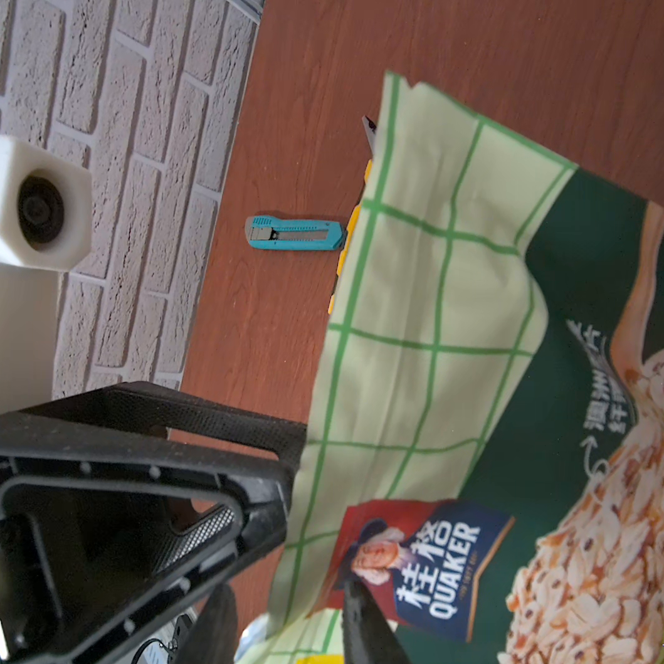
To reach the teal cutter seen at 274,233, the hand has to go left.
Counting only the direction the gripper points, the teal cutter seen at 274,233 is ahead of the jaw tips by 40.9 cm.
